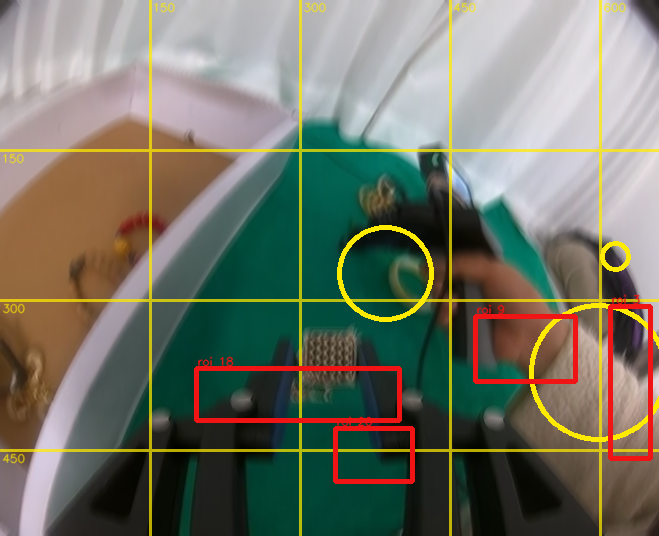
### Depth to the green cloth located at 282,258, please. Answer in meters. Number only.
0.29

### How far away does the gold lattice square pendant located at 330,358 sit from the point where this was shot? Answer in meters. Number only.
0.11

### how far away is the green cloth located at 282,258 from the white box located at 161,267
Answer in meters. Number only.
0.17

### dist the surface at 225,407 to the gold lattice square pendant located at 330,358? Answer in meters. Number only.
0.05

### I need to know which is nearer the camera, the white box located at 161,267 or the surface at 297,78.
white box located at 161,267

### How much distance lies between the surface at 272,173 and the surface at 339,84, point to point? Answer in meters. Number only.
0.35

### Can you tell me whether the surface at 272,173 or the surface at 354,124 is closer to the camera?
surface at 272,173

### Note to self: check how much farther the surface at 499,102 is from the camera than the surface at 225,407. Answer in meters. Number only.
0.40

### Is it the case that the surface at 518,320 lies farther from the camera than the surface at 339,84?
no

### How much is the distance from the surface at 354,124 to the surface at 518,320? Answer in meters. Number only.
0.50

